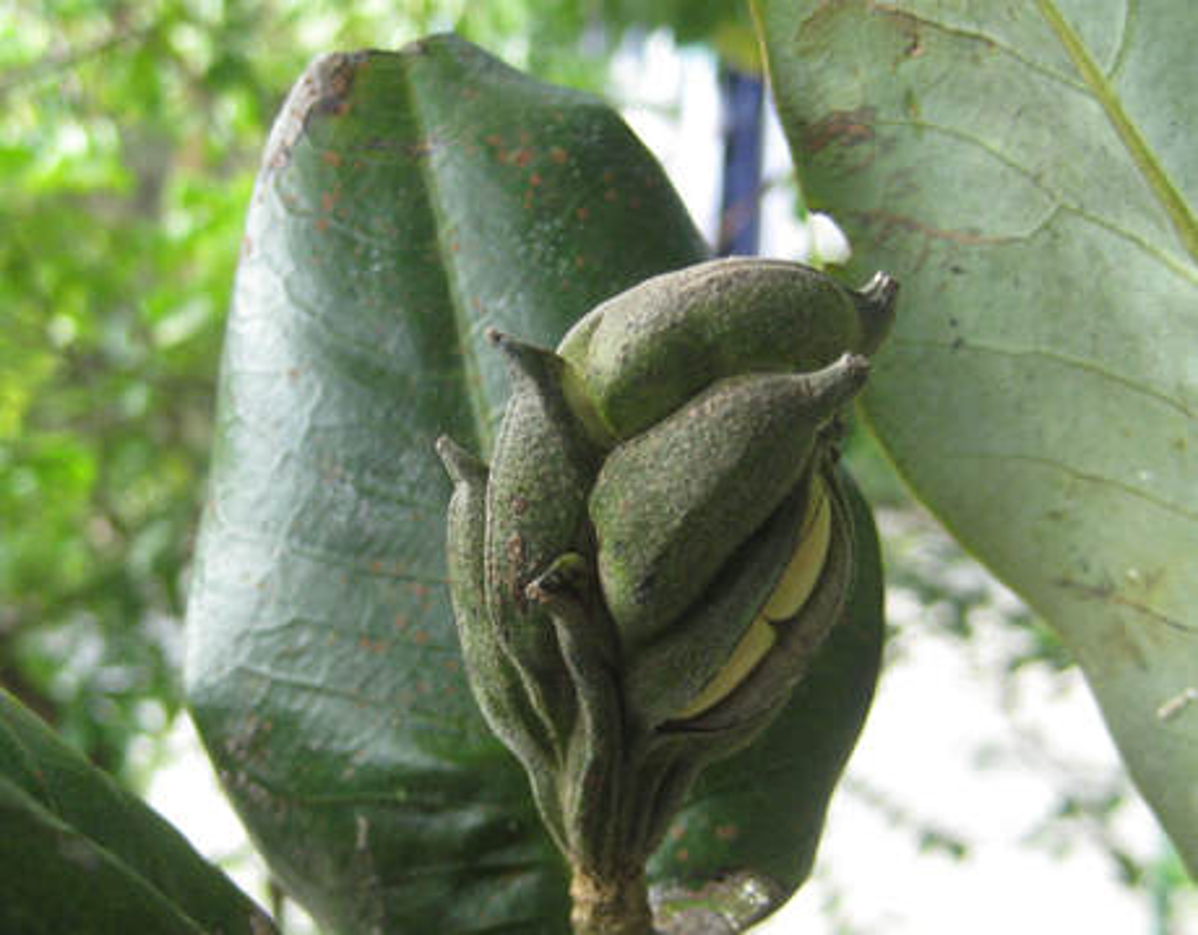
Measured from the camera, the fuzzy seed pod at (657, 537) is 144 mm away.
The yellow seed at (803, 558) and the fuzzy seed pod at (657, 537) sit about 17 mm from each other.
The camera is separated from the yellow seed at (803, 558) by 155 mm.
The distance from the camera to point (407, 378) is 215 mm.
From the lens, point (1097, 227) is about 191 mm away.
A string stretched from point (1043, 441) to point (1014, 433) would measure 3 mm.
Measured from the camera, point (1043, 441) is 201 mm away.
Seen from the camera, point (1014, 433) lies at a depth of 202 mm.
